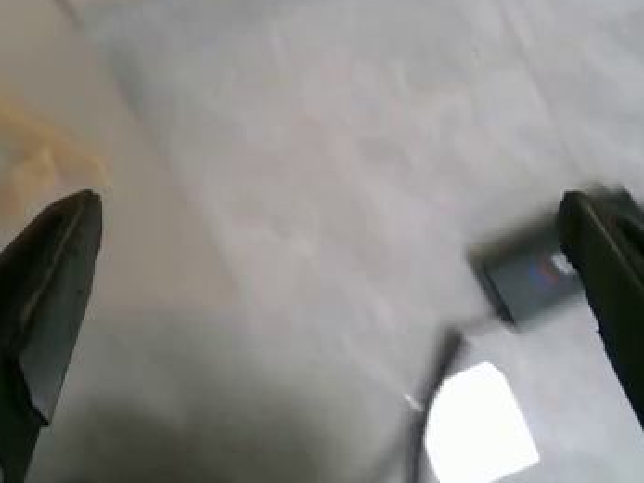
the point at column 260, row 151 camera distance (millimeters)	784
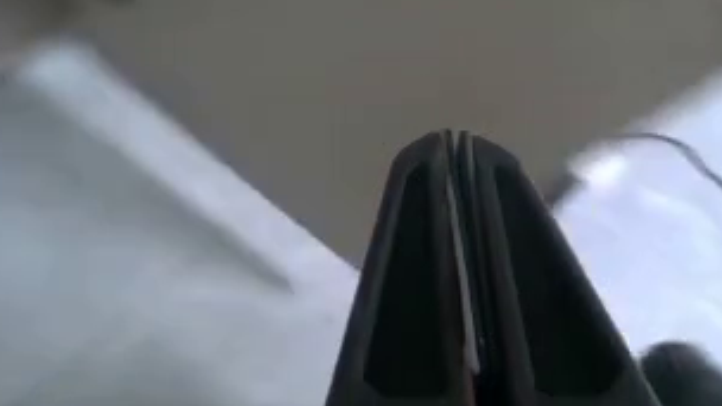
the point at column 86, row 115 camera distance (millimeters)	827
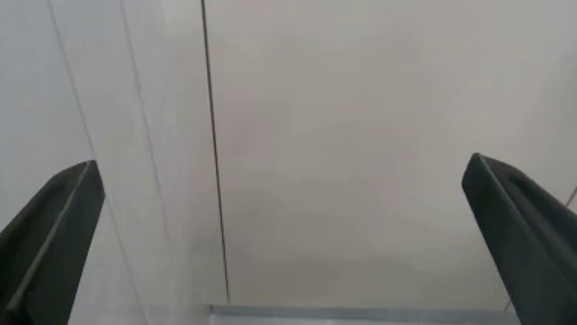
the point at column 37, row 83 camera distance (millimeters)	202
